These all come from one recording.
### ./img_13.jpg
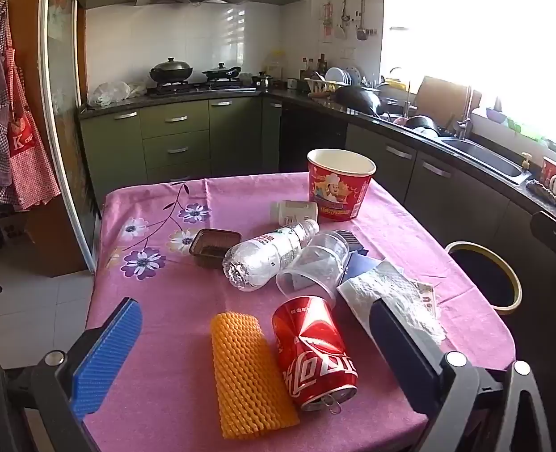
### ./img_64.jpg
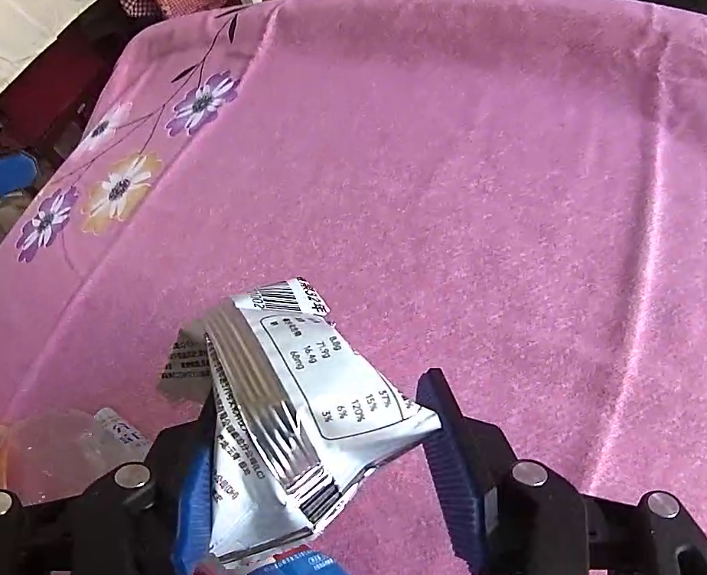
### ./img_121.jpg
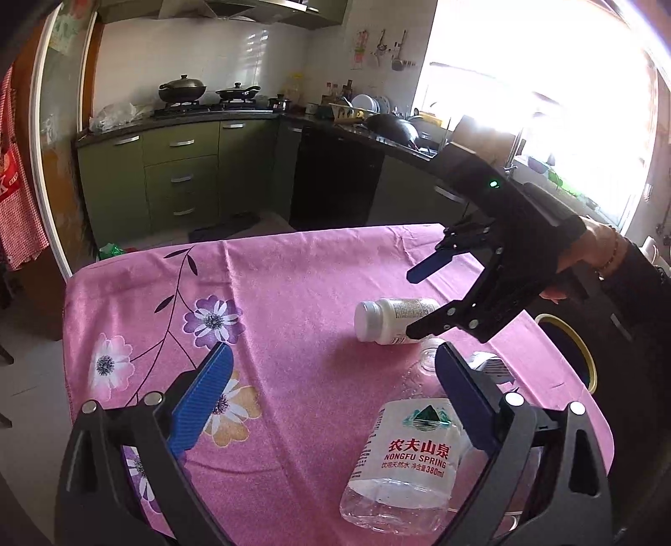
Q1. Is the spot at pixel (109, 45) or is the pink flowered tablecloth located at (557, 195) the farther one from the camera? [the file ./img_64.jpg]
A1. the spot at pixel (109, 45)

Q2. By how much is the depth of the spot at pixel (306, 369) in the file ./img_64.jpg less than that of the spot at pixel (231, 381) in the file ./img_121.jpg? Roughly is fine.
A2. 4 inches

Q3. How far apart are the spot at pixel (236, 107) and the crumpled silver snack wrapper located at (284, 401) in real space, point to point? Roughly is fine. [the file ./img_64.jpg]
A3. ~10 inches

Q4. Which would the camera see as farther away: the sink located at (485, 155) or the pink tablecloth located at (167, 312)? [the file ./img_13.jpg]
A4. the sink

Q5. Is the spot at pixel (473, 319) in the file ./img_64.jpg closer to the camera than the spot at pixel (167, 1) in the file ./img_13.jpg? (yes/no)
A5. yes

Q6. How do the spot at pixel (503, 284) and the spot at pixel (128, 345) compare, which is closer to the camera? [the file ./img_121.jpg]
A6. the spot at pixel (503, 284)

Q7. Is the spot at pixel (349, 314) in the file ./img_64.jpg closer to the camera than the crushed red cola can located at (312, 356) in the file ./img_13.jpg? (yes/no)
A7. yes

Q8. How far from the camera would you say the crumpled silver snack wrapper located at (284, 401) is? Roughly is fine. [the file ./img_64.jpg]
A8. ~3 inches

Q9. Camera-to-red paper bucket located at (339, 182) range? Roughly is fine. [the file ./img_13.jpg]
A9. ~19 inches

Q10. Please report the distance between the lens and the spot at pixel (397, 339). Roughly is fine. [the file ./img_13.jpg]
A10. ~3 inches

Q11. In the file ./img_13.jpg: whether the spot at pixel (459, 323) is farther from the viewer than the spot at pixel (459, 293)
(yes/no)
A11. no

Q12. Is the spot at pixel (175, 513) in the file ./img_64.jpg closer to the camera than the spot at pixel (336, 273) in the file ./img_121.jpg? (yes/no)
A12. yes

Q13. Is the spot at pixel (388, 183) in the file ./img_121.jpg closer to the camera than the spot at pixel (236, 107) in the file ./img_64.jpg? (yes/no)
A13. no

